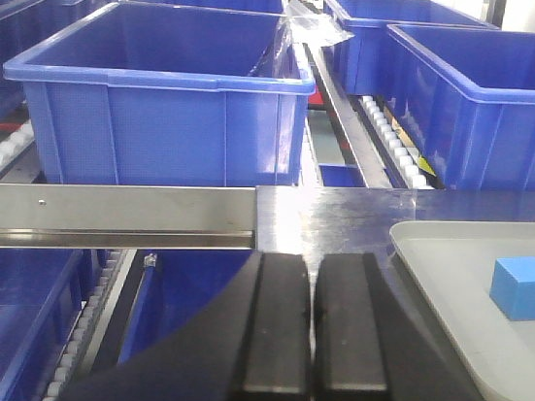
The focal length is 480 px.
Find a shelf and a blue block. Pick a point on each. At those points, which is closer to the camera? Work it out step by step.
Shelf: at (127, 216), depth ~ 62.4 cm
Blue block: at (524, 288), depth ~ 35.8 cm
Compare the depths: 35.8 < 62.4
Closer: blue block
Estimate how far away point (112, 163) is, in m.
0.600
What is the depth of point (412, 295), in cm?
39.9
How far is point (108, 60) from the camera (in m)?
0.853
